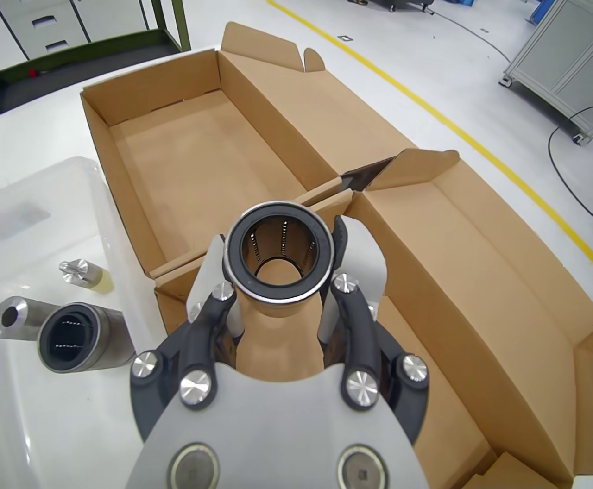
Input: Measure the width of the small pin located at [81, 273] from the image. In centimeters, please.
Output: 2.6 cm
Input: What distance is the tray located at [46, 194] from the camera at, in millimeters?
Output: 200 mm
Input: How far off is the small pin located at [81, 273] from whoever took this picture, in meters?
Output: 0.202 m
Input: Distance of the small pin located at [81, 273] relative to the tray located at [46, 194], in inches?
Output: 3.4 in
